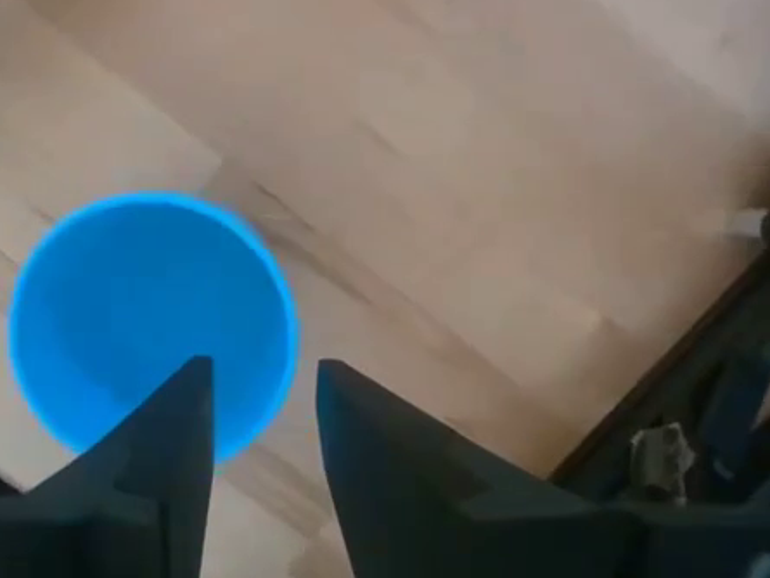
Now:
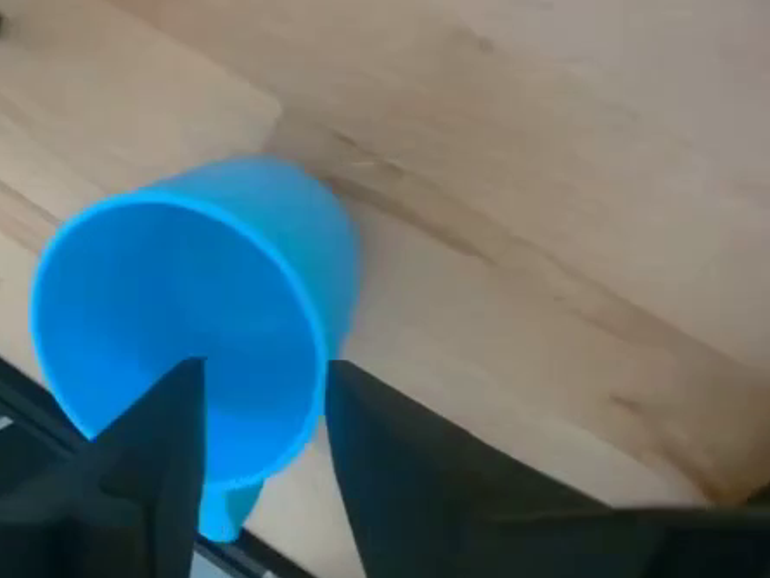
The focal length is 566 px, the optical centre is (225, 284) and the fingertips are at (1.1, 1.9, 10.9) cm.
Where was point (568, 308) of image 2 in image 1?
[426, 347]
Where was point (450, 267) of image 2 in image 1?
[346, 310]
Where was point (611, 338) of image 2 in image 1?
[451, 371]
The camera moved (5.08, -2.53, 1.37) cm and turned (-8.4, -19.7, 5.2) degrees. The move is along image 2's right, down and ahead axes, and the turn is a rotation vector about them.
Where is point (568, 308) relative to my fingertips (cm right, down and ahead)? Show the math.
Same point in image 1: (426, 347)
Lens distortion: small
Corrected for the turn = (426, 347) rotated by (8.4, 19.7, -5.2) degrees = (688, 235)
Shift in x = 688 - 568 = 120 px
Pixels from centre = 688 - 225 = 463 px
Depth = (focal length * move right - pixels from centre * move ahead) / shift = (566 * 5.08 - 463 * 1.37) / 120 = (2875.28 - 634.31) / 120 = 2240.97 / 120 = 18.7 cm
Right of the camera = (x - centre x) * depth / focal length = (568 - 225) * 18.7 / 566 = 11.3 cm
Down from the camera = (y - centre y) * depth / focal length = (308 - 284) * 18.7 / 566 = 0.8 cm
Offset = (right, down, depth) - fingertips = (11.3, 0.8, 18.7) - (1.1, 1.9, 10.9) = (10.2, -1.1, 7.8) cm
Between the fingers? no
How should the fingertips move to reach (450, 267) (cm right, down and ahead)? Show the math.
Same point in image 1: (346, 310)
Lens distortion: small
Corrected for the turn = (346, 310) rotated by (8.4, 19.7, -5.2) degrees = (575, 201)
Shift in x = 575 - 450 = 125 px
Pixels from centre = 575 - 225 = 350 px
Depth = (focal length * move right - pixels from centre * move ahead) / shift = (566 * 5.08 - 350 * 1.37) / 125 = (2875.28 - 479.5) / 125 = 2395.78 / 125 = 19.2 cm
Right of the camera = (x - centre x) * depth / focal length = (450 - 225) * 19.2 / 566 = 7.6 cm
Down from the camera = (y - centre y) * depth / focal length = (267 - 284) * 19.2 / 566 = -0.6 cm
Offset = (right, down, depth) - fingertips = (7.6, -0.6, 19.2) - (1.1, 1.9, 10.9) = (6.5, -2.5, 8.3) cm
Between the fingers? no
